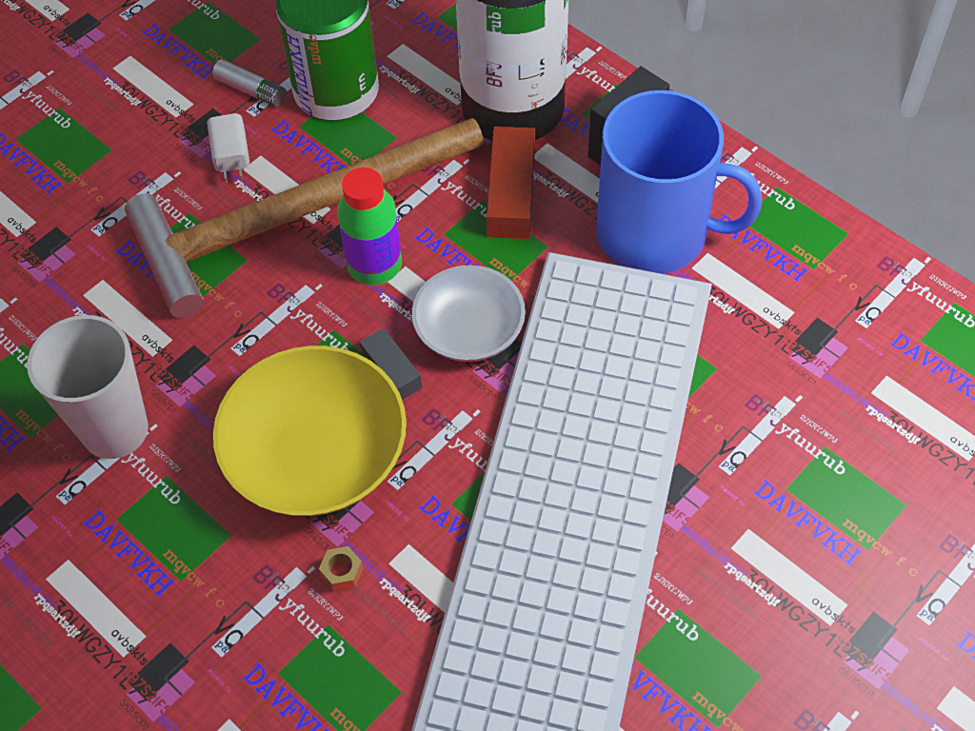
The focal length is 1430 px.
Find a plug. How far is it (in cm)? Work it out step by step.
Location: (228, 144)
Opposite edges: (223, 115), (232, 169)
Apparent span = √((232 - 223)² + (169 - 115)²) = 55 px
Real span ≈ 4.8 cm
Depth = focal length · real span / apparent span = 1430 · 4.8 / 55 = 124.8 cm
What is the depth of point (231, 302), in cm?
111.7
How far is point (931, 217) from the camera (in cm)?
216.0
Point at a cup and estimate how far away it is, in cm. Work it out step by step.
Location: (86, 370)
Opposite edges: (51, 326), (144, 437)
Apparent span = √((144 - 51)² + (437 - 326)²) = 145 px
Real span ≈ 10.9 cm
Depth = focal length · real span / apparent span = 1430 · 10.9 / 145 = 107.5 cm
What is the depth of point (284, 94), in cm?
121.8
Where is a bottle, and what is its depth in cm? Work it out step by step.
Location: (368, 227)
Opposite edges: (340, 230), (396, 222)
Apparent span = √((396 - 340)² + (230 - 222)²) = 57 px
Real span ≈ 4.2 cm
Depth = focal length · real span / apparent span = 1430 · 4.2 / 57 = 105.4 cm
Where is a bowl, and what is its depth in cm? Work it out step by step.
Location: (468, 313)
Opposite edges: (412, 313), (524, 313)
Apparent span = 524 - 412 = 112 px
Real span ≈ 8.5 cm
Depth = focal length · real span / apparent span = 1430 · 8.5 / 112 = 108.5 cm
